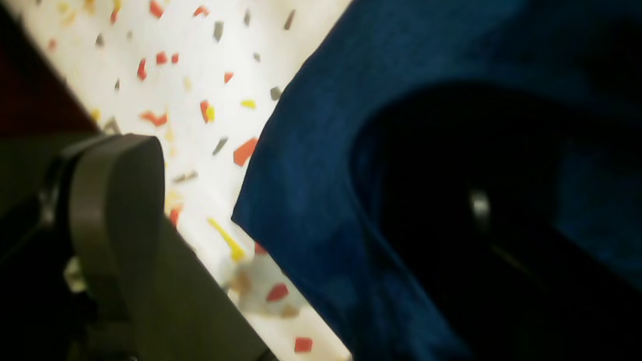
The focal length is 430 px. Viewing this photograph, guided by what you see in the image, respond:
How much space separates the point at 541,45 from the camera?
129mm

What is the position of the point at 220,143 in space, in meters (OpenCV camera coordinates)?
(-0.052, -0.019, 0.215)

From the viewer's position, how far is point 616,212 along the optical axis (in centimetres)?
12.4

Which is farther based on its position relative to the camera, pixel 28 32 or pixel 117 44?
pixel 28 32

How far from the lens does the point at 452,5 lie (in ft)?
0.44

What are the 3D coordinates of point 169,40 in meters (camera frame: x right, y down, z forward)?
(-0.080, -0.073, 0.222)

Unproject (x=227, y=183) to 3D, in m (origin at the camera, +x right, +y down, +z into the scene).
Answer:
(-0.049, 0.002, 0.219)

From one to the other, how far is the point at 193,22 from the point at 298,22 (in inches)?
2.49

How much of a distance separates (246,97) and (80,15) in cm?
14.7

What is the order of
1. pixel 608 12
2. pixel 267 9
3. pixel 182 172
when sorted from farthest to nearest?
pixel 182 172 > pixel 267 9 > pixel 608 12

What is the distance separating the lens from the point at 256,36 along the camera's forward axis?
0.19 meters

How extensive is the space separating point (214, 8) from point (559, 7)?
0.463ft

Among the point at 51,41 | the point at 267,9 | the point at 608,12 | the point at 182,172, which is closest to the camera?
the point at 608,12

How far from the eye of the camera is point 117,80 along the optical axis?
0.814 ft

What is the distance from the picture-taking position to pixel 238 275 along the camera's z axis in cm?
21.6

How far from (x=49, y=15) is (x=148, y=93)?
0.12 meters

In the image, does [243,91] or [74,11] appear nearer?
[243,91]

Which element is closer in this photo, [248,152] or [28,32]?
[248,152]

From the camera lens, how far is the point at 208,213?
0.745ft

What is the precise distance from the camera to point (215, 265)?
22.1 centimetres

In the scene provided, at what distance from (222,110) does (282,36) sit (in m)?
0.05

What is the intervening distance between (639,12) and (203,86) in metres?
0.17

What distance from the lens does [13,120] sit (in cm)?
68.7
